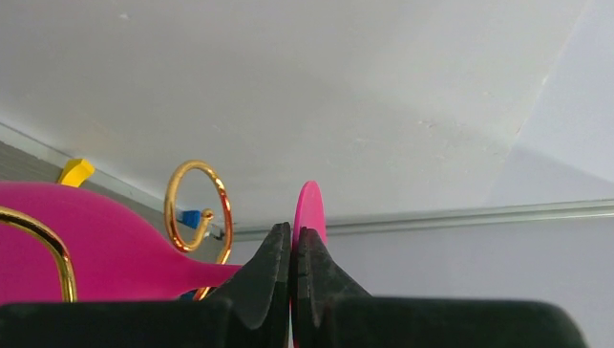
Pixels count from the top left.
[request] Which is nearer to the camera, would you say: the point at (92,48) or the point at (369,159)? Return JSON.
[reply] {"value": "point at (92,48)"}
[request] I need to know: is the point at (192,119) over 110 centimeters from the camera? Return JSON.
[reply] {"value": false}
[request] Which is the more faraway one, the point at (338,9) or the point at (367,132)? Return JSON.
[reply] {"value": "point at (367,132)"}
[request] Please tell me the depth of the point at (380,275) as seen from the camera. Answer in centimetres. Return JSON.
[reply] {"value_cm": 90.6}
